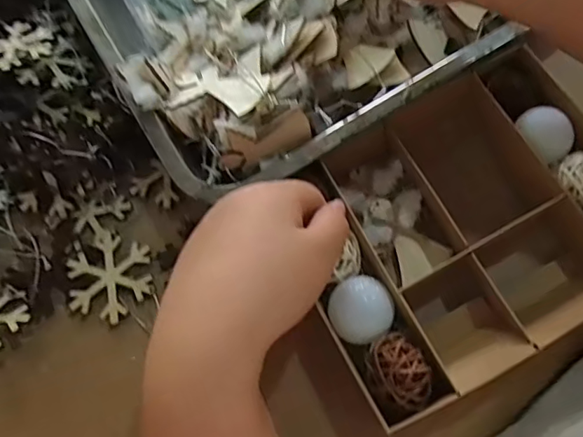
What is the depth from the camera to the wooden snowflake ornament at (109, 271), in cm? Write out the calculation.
Edge pixels: (109, 231), (109, 325)
Physical span across the line of sight ≈ 6.2 cm
Span in the image = 325 - 231 = 94 px
Focal length ≈ 530 px
Depth = focal length · physical span / span in the image = 530 · 6.2 / 94 = 35.0 cm
